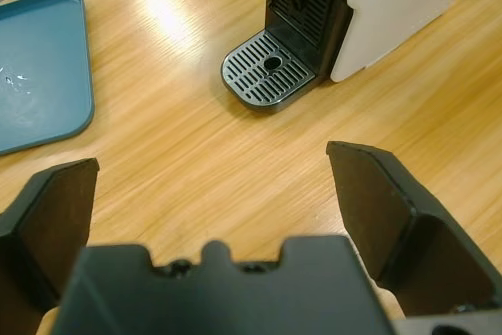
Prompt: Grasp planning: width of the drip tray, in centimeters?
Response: About 7.2 centimetres.

